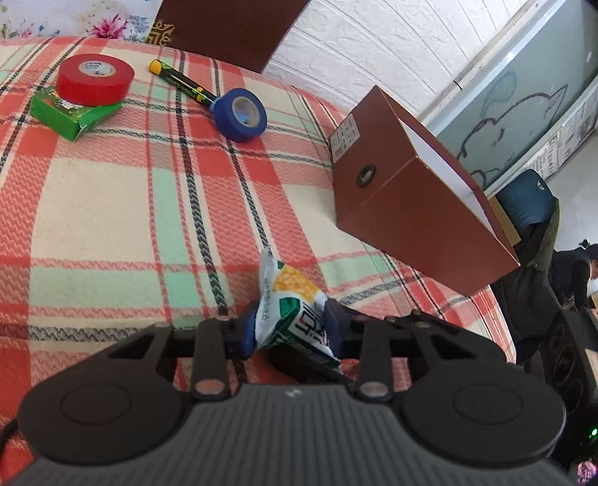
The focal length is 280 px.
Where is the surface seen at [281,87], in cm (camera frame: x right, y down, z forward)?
(-1.7, -24.6, 39.8)

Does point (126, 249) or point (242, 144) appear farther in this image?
point (242, 144)

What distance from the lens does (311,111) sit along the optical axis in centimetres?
40.1

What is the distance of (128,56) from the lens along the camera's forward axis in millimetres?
237

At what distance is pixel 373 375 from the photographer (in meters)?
0.064

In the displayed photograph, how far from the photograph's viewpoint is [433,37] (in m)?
0.450

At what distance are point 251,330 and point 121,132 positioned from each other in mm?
192

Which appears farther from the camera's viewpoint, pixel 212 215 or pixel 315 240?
pixel 315 240

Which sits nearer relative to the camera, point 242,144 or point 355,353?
point 355,353

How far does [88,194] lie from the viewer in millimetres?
143

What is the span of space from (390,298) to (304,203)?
4.90 inches

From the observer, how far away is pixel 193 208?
18.9 cm

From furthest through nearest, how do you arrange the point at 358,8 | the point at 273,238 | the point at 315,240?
the point at 358,8 > the point at 315,240 > the point at 273,238

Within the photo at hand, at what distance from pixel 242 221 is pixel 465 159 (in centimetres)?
109.7

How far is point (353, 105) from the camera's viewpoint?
0.590 metres

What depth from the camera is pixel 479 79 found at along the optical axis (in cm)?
55.1

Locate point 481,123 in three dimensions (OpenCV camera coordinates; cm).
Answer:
(67.8, -42.0, 75.6)

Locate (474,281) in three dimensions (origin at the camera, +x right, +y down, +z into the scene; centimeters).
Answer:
(26.5, 5.8, 33.9)

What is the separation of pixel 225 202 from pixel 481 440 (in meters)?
0.207

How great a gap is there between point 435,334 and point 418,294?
226 mm

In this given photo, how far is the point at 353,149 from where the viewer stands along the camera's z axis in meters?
0.306

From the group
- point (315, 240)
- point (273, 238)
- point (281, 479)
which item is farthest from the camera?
point (315, 240)

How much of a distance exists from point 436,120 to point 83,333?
872 millimetres
